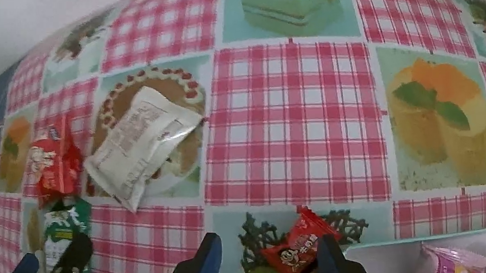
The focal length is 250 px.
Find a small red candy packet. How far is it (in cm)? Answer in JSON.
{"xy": [293, 256], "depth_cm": 13.4}
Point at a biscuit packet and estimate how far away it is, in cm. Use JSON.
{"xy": [154, 125], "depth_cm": 16.0}
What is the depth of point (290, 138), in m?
0.16
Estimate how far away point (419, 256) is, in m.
0.11
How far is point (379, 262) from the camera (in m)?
0.13
